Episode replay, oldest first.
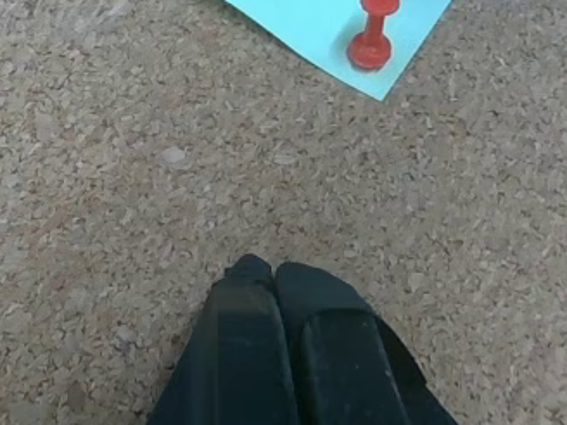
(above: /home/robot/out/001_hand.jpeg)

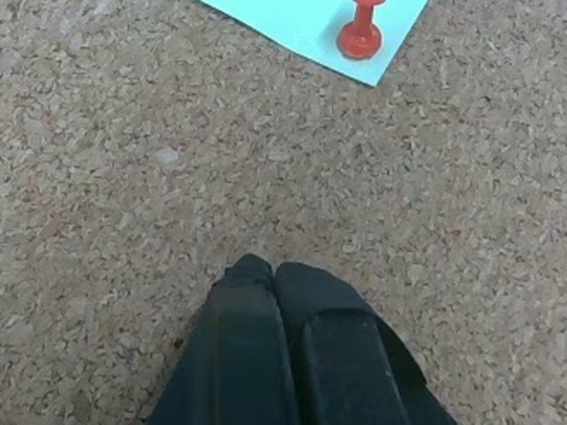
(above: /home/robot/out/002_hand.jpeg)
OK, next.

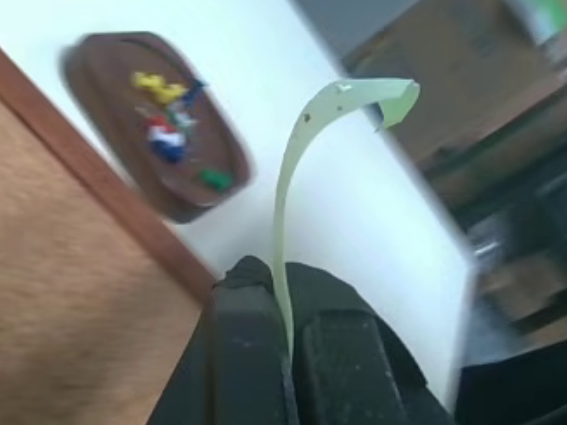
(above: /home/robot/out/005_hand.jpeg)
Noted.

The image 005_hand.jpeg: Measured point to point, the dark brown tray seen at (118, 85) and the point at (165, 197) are 2 in apart.
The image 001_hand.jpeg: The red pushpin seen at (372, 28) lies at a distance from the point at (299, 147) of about 1 in.
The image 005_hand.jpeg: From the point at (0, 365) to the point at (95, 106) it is 6 in.
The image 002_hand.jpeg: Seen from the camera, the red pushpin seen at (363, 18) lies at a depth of 5 in.
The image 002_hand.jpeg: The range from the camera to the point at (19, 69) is 5 in.
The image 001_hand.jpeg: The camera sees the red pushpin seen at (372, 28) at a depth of 5 in.
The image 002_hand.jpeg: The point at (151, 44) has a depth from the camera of 5 in.
